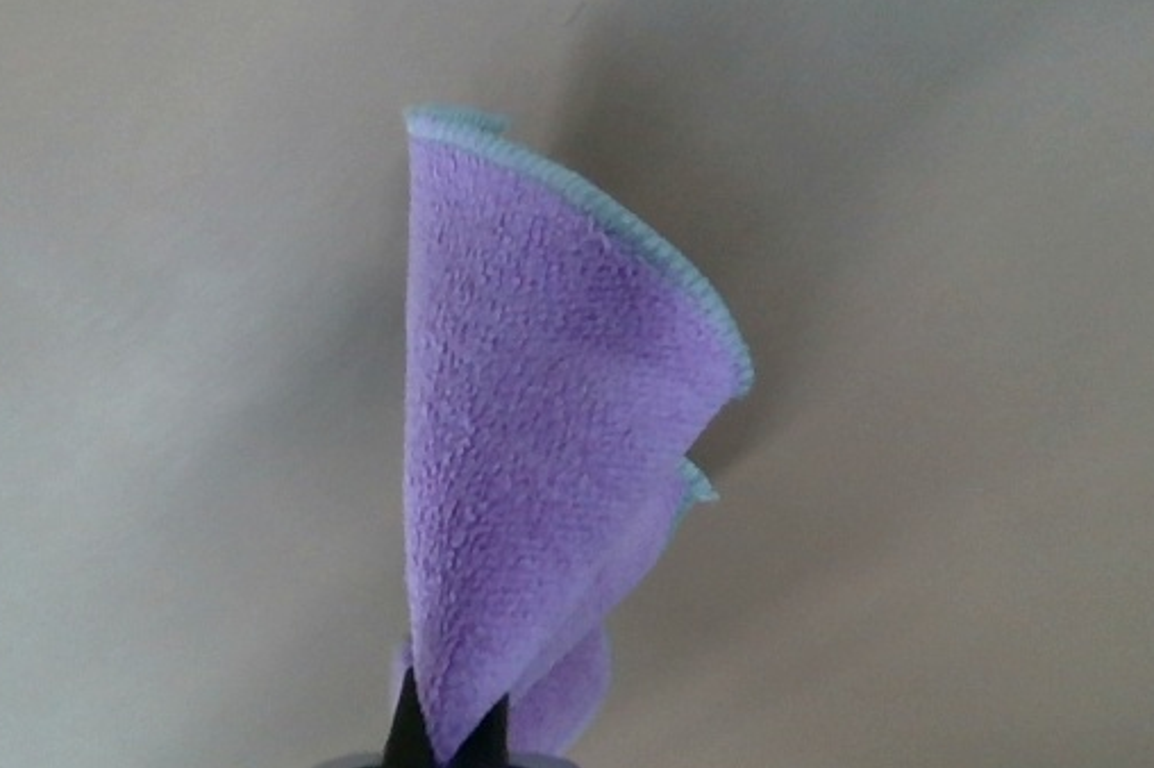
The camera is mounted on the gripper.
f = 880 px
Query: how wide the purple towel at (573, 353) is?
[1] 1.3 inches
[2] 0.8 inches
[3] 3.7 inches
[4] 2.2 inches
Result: 4
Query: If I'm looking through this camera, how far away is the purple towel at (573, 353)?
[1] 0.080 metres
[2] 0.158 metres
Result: 2
